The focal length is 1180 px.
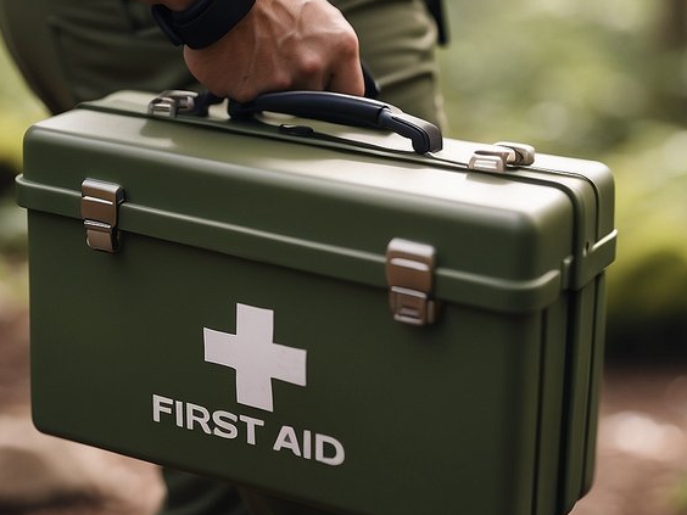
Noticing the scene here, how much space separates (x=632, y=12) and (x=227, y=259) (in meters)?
17.0

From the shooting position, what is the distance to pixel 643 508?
3706 mm

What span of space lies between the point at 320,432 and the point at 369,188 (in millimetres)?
311

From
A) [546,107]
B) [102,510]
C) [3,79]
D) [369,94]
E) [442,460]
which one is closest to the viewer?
[442,460]

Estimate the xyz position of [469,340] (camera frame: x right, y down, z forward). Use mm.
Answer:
(141, 93, 1343)

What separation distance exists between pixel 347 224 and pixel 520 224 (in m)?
0.20

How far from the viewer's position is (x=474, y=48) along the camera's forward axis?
51.3ft

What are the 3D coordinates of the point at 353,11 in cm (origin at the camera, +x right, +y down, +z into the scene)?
(1, -36, 174)

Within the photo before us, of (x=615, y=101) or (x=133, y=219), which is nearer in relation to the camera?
(x=133, y=219)

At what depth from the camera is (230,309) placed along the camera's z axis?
1474 mm

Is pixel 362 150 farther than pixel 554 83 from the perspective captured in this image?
No

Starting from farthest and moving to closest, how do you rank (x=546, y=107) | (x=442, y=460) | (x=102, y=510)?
(x=546, y=107) → (x=102, y=510) → (x=442, y=460)

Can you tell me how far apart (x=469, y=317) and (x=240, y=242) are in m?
0.30

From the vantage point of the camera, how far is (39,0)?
69.3 inches

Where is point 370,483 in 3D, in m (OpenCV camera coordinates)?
(0.03, 0.27, 1.43)

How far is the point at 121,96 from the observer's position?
168 cm

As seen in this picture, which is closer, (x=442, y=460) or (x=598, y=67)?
(x=442, y=460)

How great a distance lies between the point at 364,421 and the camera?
55.9 inches

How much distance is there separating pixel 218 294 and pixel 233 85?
273 millimetres

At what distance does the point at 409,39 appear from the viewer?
5.87 feet

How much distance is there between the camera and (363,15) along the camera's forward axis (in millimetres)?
1747

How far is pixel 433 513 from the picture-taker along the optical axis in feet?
4.61

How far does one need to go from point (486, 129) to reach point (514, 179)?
9958 millimetres
